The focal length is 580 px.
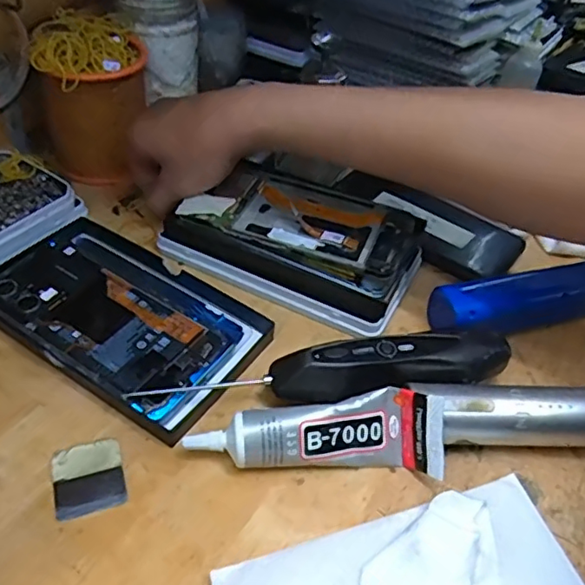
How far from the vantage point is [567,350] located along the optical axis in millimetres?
401

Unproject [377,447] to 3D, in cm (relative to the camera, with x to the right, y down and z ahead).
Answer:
(4.6, 8.5, 31.9)

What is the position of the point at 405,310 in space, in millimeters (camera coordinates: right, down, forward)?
(82, 13, 421)

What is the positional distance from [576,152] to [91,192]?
0.36m

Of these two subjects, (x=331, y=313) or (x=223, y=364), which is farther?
(x=331, y=313)

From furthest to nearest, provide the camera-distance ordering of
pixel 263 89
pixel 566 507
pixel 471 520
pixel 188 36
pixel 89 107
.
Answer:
pixel 188 36 > pixel 89 107 > pixel 263 89 > pixel 566 507 > pixel 471 520

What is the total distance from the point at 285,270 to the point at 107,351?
13.1 centimetres

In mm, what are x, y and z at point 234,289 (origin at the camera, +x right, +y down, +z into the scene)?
(-41, -2, 418)

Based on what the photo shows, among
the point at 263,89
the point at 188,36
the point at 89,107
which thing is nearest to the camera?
the point at 263,89

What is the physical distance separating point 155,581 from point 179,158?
0.26 m

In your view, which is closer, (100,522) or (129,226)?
(100,522)

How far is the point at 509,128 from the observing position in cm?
31.1

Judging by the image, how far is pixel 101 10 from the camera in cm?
48.7

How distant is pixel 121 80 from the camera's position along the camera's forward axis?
445 millimetres

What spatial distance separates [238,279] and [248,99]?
122 millimetres

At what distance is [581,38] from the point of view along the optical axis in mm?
813

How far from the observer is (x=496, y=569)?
0.28 meters

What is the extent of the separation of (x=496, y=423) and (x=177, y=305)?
8.27 inches

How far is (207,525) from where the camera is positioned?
294mm

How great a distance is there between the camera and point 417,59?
0.56 metres

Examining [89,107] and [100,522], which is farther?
[89,107]

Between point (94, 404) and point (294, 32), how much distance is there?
45.8cm

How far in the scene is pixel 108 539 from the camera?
0.28 m
